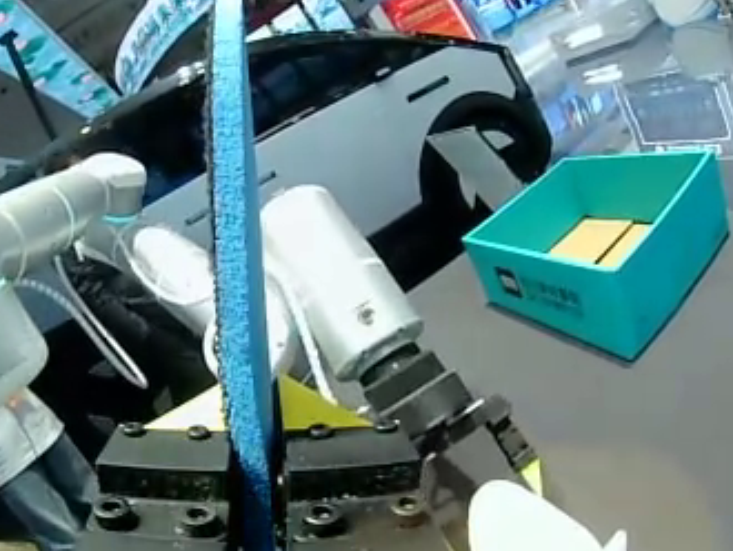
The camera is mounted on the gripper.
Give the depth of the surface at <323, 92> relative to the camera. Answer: 271.6 centimeters
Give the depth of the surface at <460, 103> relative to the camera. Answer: 291.2 centimeters
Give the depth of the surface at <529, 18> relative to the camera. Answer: 640.0 centimeters
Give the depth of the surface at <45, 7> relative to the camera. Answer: 493.5 centimeters
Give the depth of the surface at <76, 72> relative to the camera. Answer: 543.6 centimeters
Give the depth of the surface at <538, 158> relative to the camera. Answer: 323.1 centimeters
